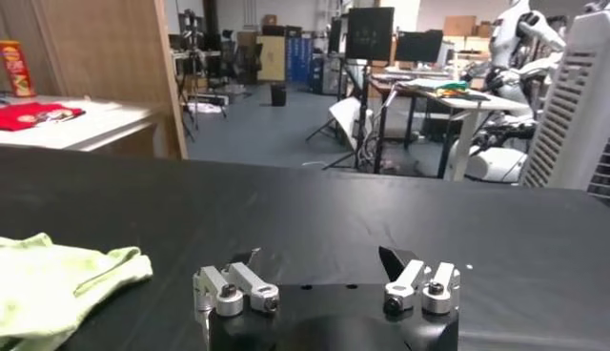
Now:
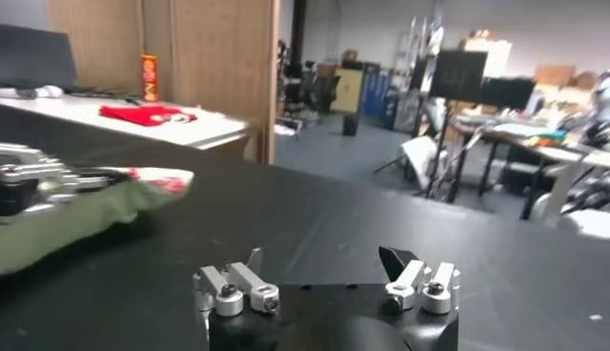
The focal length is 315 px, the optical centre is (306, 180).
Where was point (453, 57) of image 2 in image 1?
[362, 16]
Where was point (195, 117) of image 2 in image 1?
[82, 111]
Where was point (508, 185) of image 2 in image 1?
[429, 135]
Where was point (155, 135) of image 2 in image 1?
[26, 141]
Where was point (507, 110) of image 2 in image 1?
[421, 63]
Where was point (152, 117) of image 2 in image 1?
[20, 119]
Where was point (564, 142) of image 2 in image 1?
[466, 90]
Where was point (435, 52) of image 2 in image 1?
[348, 11]
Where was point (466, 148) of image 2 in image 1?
[385, 106]
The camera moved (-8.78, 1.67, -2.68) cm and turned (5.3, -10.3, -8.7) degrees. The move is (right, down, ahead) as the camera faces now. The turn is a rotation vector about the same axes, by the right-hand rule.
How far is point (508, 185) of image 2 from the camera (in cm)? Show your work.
Match in image 1: (429, 135)
Lens distortion: small
Corrected for the turn = (429, 135) rotated by (-5.3, 10.3, 8.7) degrees = (503, 187)
Parallax in x = 503 - 508 = -5 px, too small to triangulate
Estimated depth: about 353.7 cm
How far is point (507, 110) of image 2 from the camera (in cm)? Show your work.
Match in image 1: (421, 63)
Lens distortion: small
Corrected for the turn = (421, 63) rotated by (-5.3, 10.3, 8.7) degrees = (502, 110)
Parallax in x = 502 - 507 = -5 px, too small to triangulate
Estimated depth: about 342.2 cm
